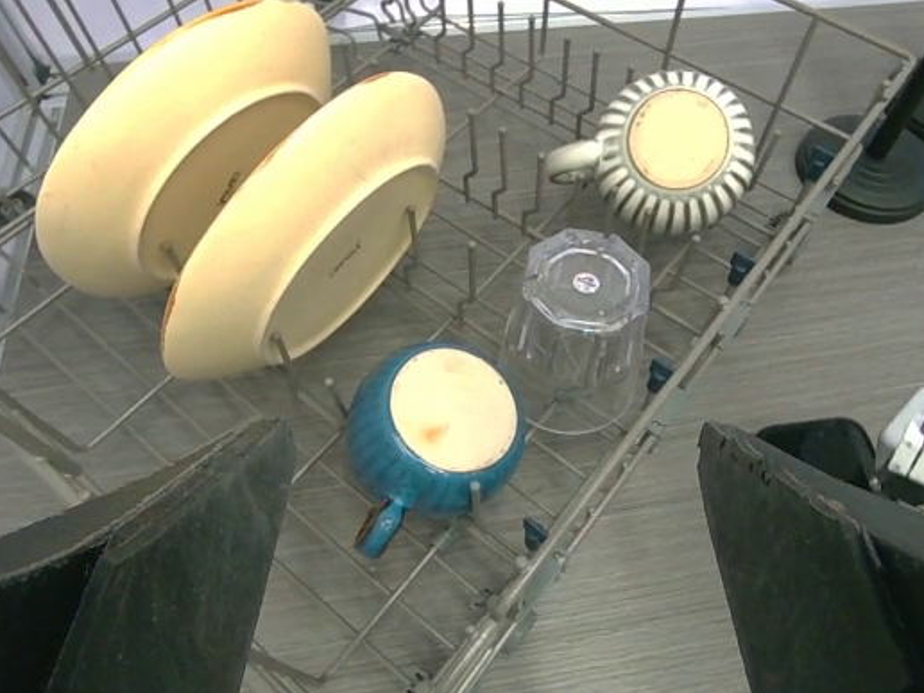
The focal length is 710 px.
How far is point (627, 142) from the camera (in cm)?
41.4
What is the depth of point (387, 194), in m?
0.341
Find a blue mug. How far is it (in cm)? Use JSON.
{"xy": [434, 432], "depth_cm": 31.4}
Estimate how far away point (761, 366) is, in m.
0.476
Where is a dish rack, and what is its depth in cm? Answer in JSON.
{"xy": [407, 629], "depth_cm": 38.0}
